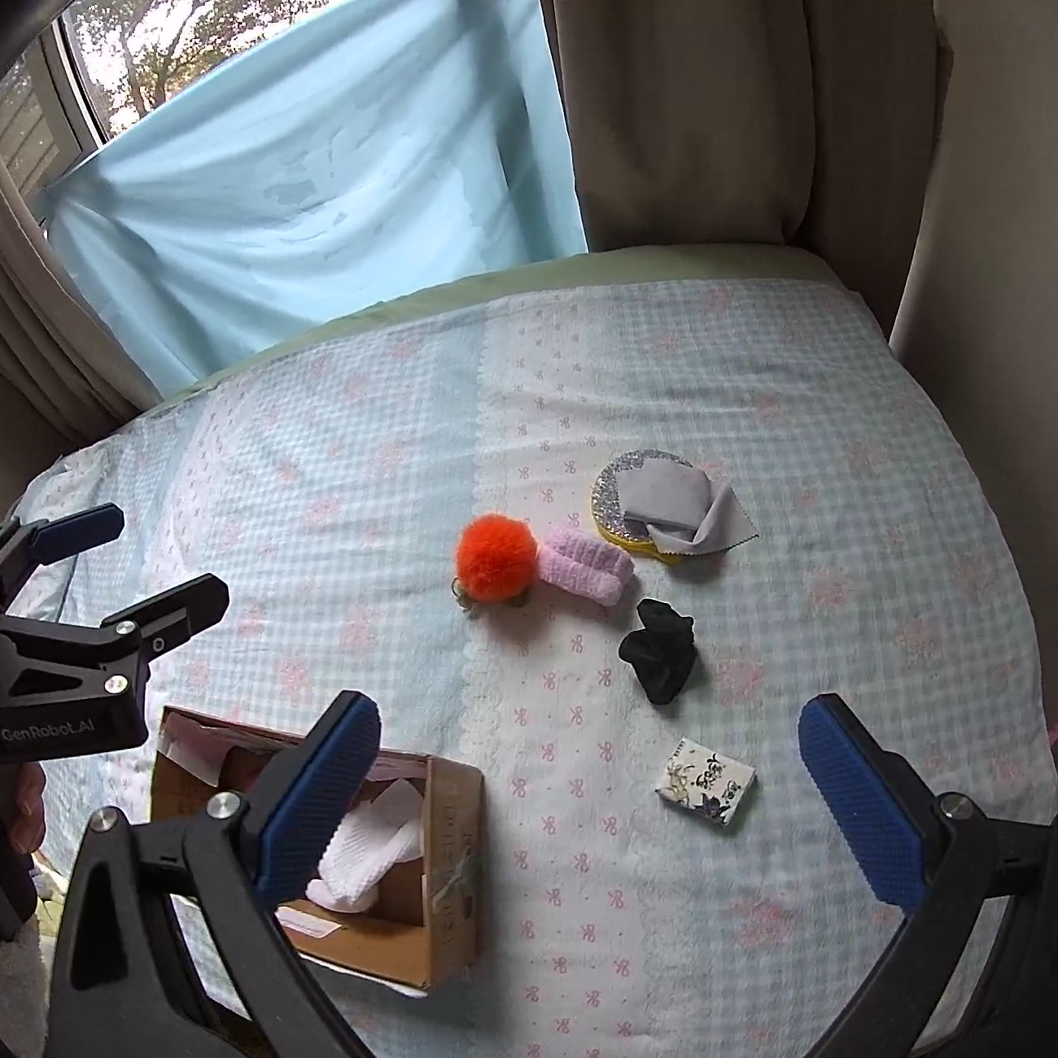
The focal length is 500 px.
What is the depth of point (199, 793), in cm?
34.9
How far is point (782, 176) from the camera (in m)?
0.568
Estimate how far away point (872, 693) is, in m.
0.353
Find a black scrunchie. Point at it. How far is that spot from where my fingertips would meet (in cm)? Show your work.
Where the fingertips would meet: pixel (588, 690), depth ≈ 12.9 cm
Black scrunchie: pixel (660, 649), depth ≈ 37.7 cm
Forward = object depth - fingertip depth = 37.7 - 12.9 = 24.8 cm
Right of the fingertips ≈ 5.7 cm
Down from the fingertips ≈ 3.8 cm
Distance = sqrt(forward^2 + right^2 + down^2) = sqrt(24.8^2 + 5.7^2 + 3.8^2) = 25.7 cm
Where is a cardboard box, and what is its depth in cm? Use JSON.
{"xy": [447, 888], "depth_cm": 27.2}
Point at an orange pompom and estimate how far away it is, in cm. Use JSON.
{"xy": [497, 560], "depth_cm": 40.8}
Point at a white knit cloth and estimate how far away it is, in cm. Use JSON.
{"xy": [369, 855], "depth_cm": 30.6}
